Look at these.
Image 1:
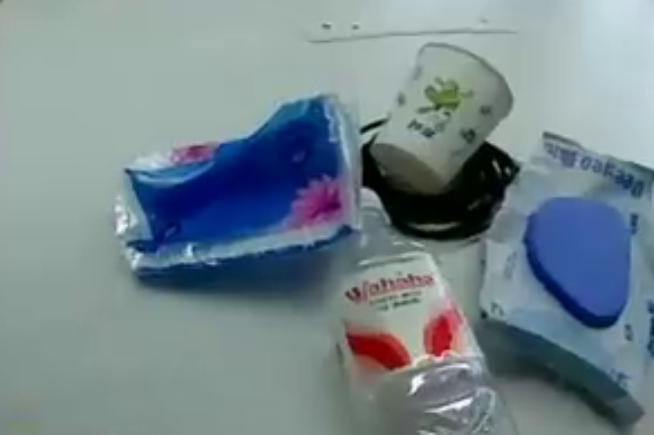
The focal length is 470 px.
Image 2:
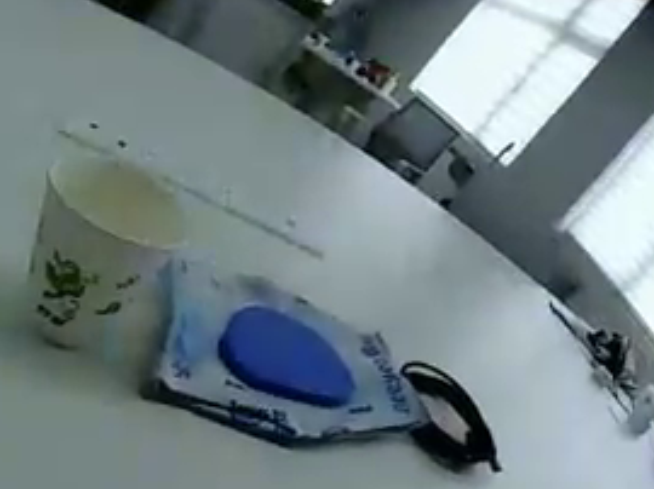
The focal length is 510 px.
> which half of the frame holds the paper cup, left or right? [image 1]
right
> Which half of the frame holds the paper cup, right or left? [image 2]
left
